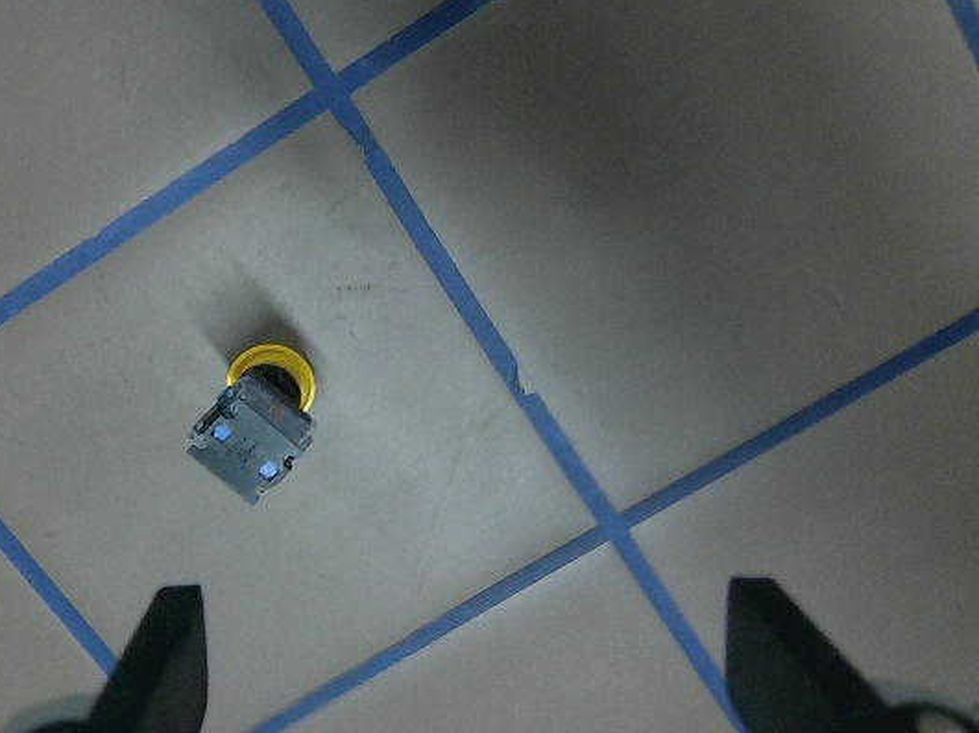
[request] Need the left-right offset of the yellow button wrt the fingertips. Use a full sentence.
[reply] To line the gripper up with the yellow button, it needs to move 61 mm left.
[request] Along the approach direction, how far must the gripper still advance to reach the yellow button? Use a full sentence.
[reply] The remaining forward travel before the fingers are even with the yellow button is 144 mm.
